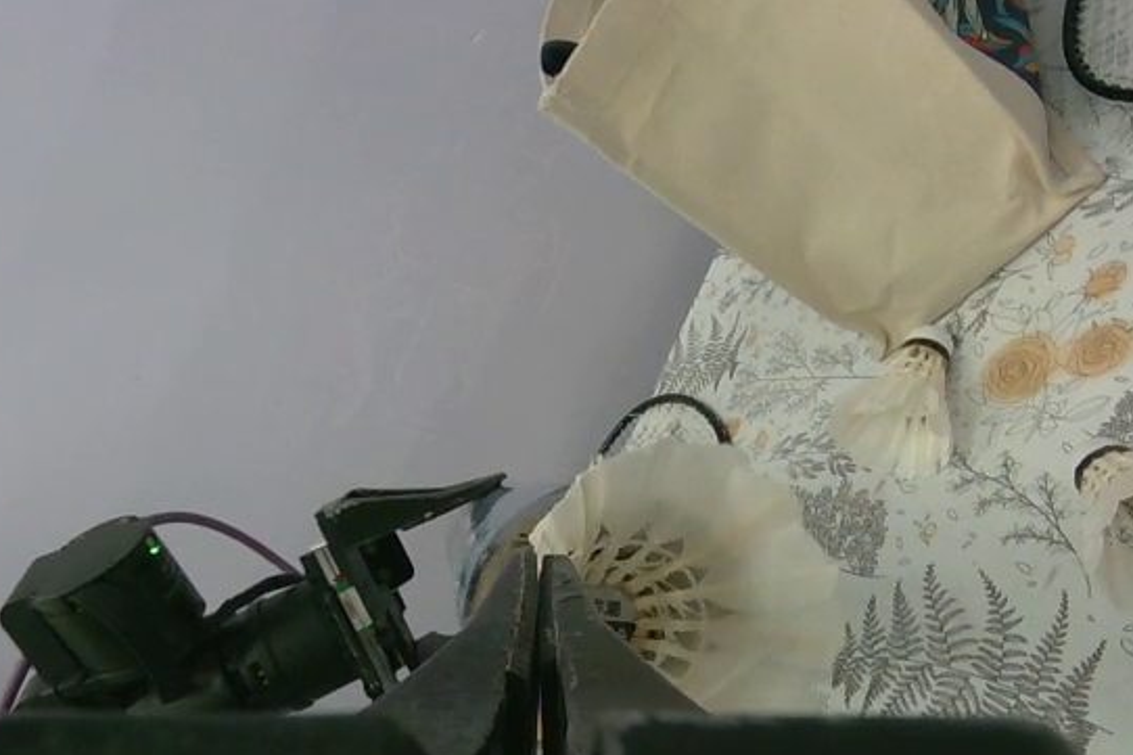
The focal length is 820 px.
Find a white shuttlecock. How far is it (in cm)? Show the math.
Location: (893, 423)
Edge pixels: (837, 400), (946, 403)
Size in pixels = √((946 - 837)² + (403 - 400)²) = 109 px
Real size ≈ 5.4 cm
Distance = focal length × real size / size in pixels = 820 × 5.4 / 109 = 40.6 cm
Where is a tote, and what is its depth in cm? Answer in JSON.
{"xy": [799, 103], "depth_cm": 42.6}
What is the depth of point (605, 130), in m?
0.416
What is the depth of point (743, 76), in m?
0.418
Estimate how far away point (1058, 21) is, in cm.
49.1
